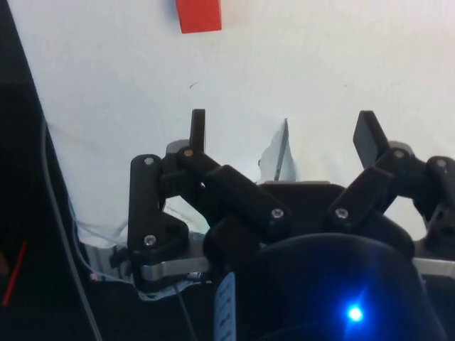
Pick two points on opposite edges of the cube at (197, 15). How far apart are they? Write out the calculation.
Real size ≈ 5.1 cm
Edges: (177, 17), (221, 13)
Size in pixels = √((221 - 177)² + (17 - 13)²) = 44 px
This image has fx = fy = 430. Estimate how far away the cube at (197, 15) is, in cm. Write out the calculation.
Depth = focal length × real size / size in pixels = 430 × 5.1 / 44 = 49.8 cm
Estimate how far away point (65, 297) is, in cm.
101.9
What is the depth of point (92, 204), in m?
0.832
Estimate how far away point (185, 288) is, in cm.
106.8
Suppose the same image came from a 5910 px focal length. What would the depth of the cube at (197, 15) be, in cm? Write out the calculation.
Depth = focal length × real size / size in pixels = 5910 × 5.1 / 44 = 685.0 cm
